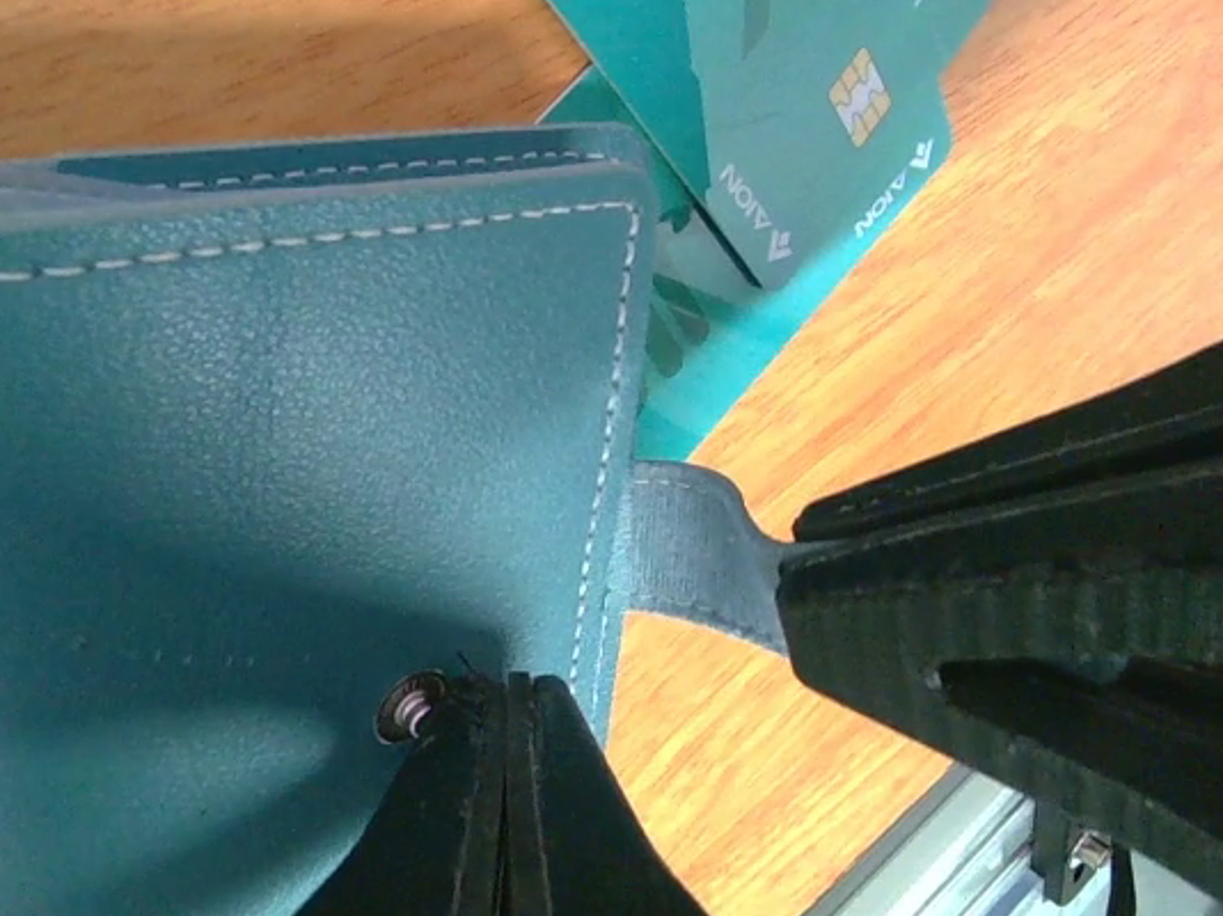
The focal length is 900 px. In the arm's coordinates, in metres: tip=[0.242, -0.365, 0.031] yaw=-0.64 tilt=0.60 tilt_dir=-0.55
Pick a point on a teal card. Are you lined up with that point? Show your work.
Teal card: at (772, 14)
Going straight down, the gripper lands at: (495, 715)
Error right in the picture: about 0.049 m
Error up in the picture: about 0.070 m
Picture right, in the arm's axes = (cos(yaw), sin(yaw)) = (cos(-0.64), sin(-0.64)) = (0.802, -0.597)
Picture up, in the arm's axes = (-sin(yaw), cos(yaw)) = (0.597, 0.802)
Move = error right * picture right + error up * picture up = 0.049 * (0.802, -0.597) + 0.070 * (0.597, 0.802) = (0.081, 0.027) m
Target = tip + move = (0.242, -0.365) + (0.081, 0.027) = (0.323, -0.338) m
Distance to move = sqrt(0.081^2 + 0.027^2) = 0.085 m
Lined up (within 0.02 m)? 0.085 >= 0.02, so no
